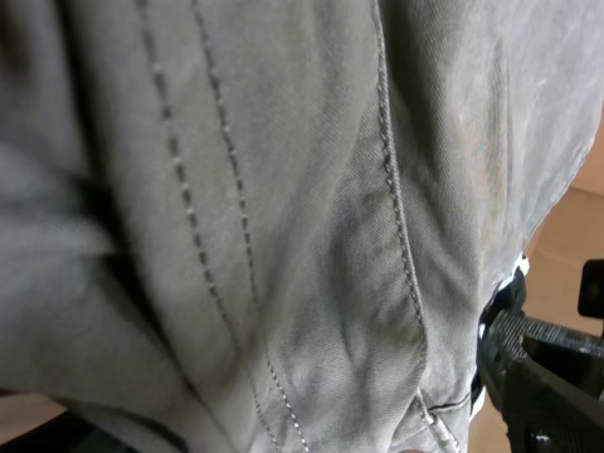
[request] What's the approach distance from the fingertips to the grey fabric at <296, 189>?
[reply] 0.6 cm
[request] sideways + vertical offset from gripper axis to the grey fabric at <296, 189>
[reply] Left by 0.9 cm / up by 4.3 cm
